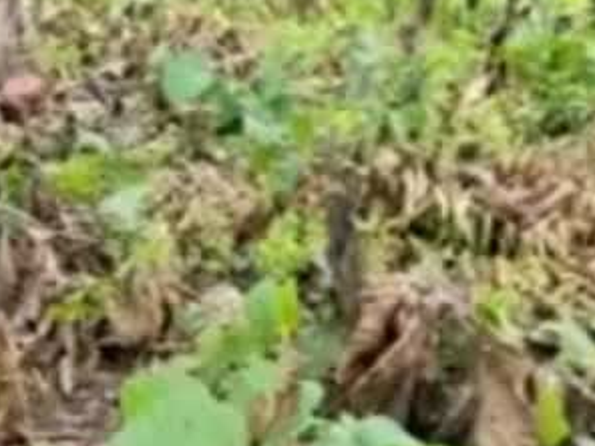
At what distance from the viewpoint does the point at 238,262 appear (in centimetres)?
272

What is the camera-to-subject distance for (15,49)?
10.9 feet

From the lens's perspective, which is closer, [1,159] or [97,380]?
[97,380]

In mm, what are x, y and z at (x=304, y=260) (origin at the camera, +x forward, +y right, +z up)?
(2666, 9, -51)

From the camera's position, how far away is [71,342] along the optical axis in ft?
7.97

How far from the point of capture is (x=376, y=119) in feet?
10.1

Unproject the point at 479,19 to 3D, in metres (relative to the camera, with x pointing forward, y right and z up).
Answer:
(3.77, 0.35, 0.39)

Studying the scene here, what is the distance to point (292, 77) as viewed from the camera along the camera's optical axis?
353cm

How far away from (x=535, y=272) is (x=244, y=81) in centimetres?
100

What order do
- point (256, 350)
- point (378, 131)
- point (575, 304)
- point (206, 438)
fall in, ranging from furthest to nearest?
point (378, 131)
point (575, 304)
point (256, 350)
point (206, 438)

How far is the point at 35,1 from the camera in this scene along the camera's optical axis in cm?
386

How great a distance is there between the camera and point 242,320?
7.47ft

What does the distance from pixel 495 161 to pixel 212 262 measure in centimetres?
56

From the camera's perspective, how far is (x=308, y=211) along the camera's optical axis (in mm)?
2821

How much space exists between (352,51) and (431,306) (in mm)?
1385

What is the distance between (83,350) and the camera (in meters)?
2.43

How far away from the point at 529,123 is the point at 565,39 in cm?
34

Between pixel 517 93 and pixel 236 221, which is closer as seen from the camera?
pixel 236 221

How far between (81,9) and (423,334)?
2238 millimetres

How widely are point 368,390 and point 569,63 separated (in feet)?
5.62

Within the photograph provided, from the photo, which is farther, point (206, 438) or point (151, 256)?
point (151, 256)

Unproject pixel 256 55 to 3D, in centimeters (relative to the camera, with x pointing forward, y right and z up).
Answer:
(377, -8, 32)

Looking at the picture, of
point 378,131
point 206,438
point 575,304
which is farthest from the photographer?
point 378,131
